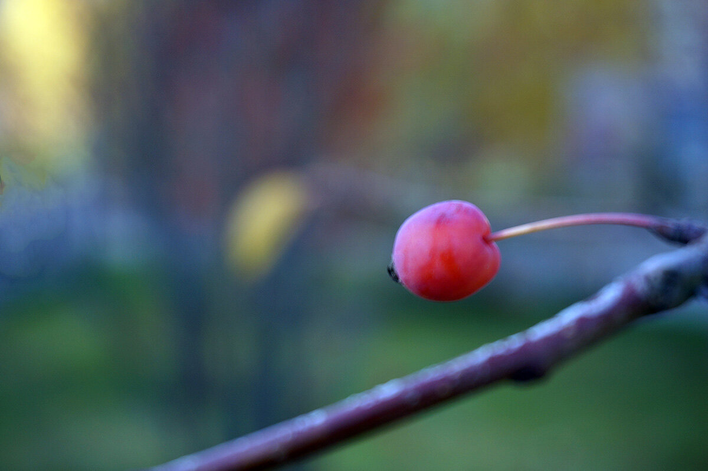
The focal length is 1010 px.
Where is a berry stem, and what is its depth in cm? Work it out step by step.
Pixel: (580, 221)
Edge pixels: (485, 238), (665, 219)
Size in pixels = √((665 - 485)² + (238 - 219)²) = 181 px
Actual size ≈ 1.9 cm
Depth = focal length × actual size / size in pixels = 1010 × 1.9 / 181 = 10.6 cm
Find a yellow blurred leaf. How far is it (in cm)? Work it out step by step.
Pixel: (265, 222)
Edge pixels: (238, 270), (291, 172)
Size in pixels = √((291 - 238)² + (270 - 172)²) = 111 px
Actual size ≈ 4.6 cm
Depth = focal length × actual size / size in pixels = 1010 × 4.6 / 111 = 41.9 cm
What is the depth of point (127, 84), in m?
0.41
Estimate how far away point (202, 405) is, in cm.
44.2
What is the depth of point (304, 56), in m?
0.40
